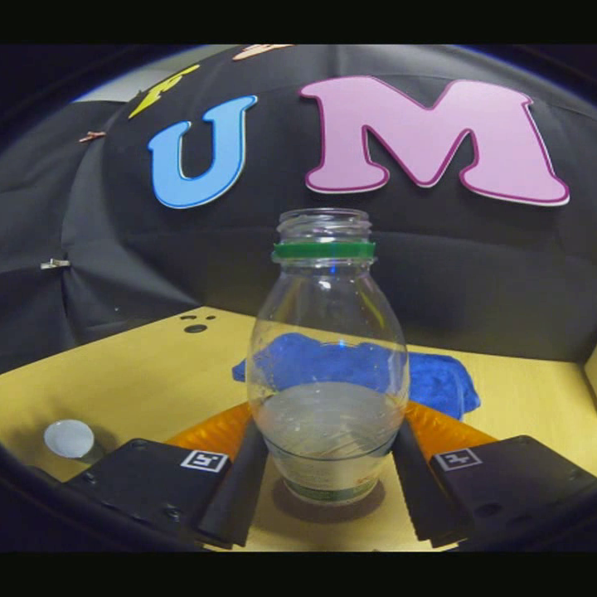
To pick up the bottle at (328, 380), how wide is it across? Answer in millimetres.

Approximately 59 millimetres.

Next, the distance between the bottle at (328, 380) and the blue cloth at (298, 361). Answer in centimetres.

Best guess: 1.2 centimetres.

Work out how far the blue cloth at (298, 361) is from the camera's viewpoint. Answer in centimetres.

About 8.7 centimetres.

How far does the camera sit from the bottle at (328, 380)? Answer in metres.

0.087 metres or so.

